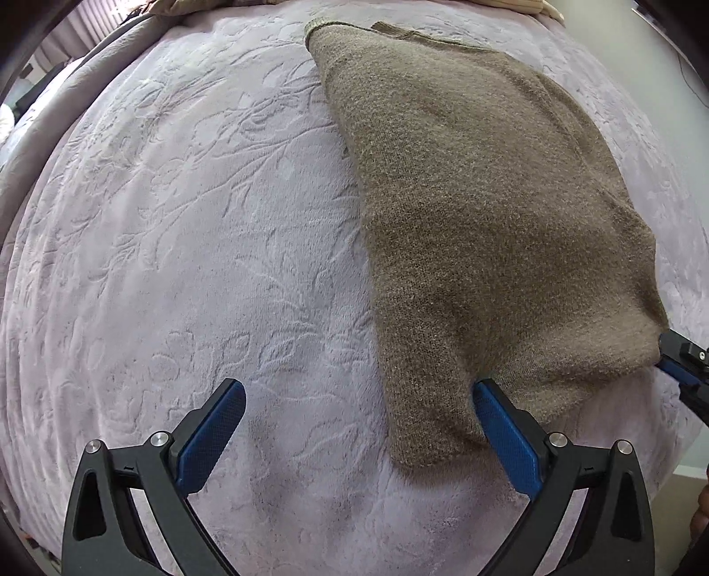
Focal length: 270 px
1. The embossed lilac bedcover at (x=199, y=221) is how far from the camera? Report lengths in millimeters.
129 mm.
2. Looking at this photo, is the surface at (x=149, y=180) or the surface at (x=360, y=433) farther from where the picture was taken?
The surface at (x=149, y=180).
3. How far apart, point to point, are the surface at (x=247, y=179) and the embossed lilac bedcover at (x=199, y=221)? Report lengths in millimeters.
36 mm.
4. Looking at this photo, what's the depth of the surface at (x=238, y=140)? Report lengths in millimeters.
141 mm.
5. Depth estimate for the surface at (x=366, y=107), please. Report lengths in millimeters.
105 mm.
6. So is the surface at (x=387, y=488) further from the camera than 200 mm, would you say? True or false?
False.
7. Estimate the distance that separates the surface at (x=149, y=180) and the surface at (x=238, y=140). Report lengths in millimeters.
71 mm.
